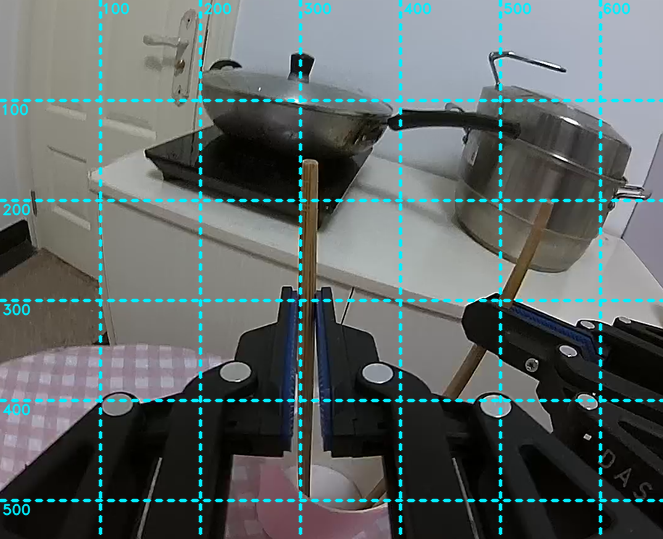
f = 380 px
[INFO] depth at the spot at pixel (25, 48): 34 inches
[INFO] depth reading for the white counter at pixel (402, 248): 19 inches
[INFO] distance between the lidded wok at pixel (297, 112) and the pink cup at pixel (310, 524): 17 inches
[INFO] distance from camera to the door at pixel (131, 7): 30 inches
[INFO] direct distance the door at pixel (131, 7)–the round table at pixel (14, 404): 40 inches
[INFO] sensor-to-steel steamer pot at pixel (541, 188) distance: 18 inches
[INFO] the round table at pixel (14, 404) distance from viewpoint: 9 inches
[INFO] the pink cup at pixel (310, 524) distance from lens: 7 inches
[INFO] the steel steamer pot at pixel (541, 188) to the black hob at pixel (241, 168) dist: 16 inches
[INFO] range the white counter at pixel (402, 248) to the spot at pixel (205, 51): 27 inches
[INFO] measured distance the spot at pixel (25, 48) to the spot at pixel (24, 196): 24 inches
